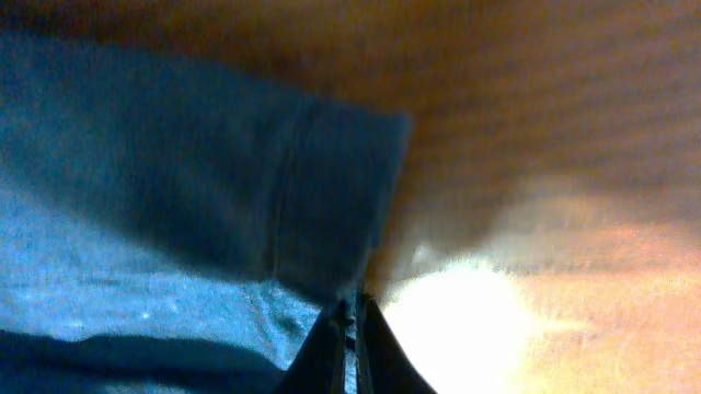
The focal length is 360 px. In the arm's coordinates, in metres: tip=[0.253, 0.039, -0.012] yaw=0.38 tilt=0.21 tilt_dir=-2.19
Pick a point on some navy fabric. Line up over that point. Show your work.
Navy fabric: pixel (198, 181)
Going straight down, the gripper lands at: (348, 316)
Offset right in the picture ≈ -0.035 m
Offset up in the picture ≈ 0.039 m
Picture right, in the arm's axes = (cos(yaw), sin(yaw)) = (cos(0.38), sin(0.38)) = (0.929, 0.371)
Picture up, in the arm's axes = (-sin(yaw), cos(yaw)) = (-0.371, 0.929)
Move = offset right * picture right + offset up * picture up = -0.035 * (0.929, 0.371) + 0.039 * (-0.371, 0.929) = (-0.047, 0.023) m
New position = tip + move = (0.253, 0.039) + (-0.047, 0.023) = (0.206, 0.062) m
Distance to move = sqrt((-0.047)^2 + 0.023^2) = 0.052 m
Already lined up (within 0.02 m)? 0.052 >= 0.02, so no
